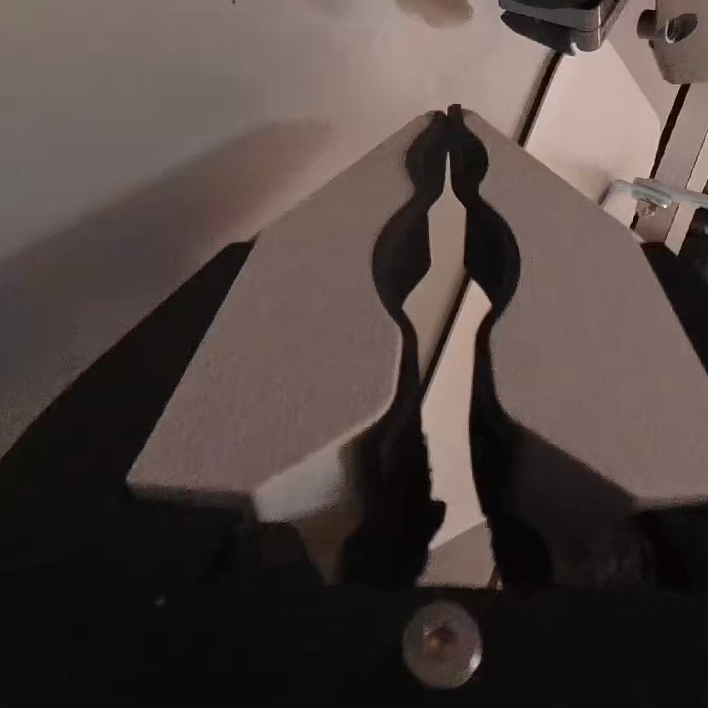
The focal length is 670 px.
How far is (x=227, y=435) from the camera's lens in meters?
0.075

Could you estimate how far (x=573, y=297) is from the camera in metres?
0.084

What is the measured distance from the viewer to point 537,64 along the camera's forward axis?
0.699ft

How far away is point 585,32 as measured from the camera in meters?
0.159

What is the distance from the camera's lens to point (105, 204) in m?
0.124

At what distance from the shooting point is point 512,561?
366mm
